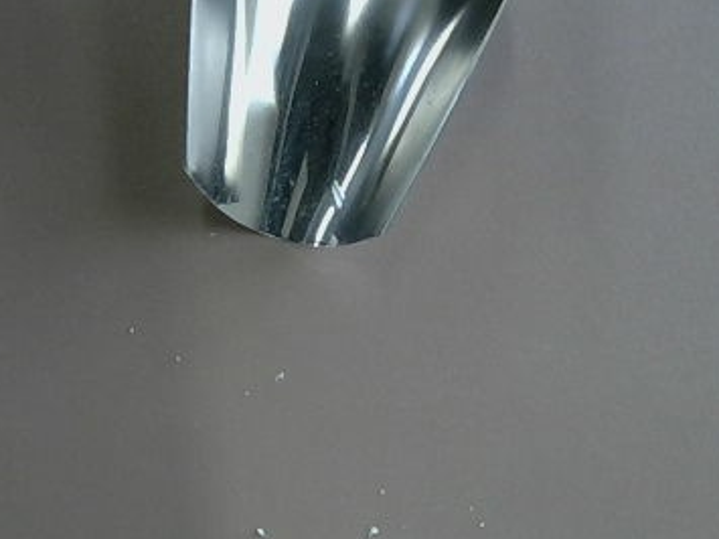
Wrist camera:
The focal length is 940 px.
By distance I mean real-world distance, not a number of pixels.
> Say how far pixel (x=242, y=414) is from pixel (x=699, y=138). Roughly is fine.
7 inches.
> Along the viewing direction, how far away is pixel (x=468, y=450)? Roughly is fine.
13 inches.
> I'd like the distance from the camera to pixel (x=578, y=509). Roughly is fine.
13 inches.
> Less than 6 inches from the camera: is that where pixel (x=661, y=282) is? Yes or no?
No.
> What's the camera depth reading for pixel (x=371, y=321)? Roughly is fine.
13 inches.
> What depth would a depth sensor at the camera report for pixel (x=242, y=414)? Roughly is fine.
13 inches.
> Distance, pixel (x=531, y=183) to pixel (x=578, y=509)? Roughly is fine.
5 inches.
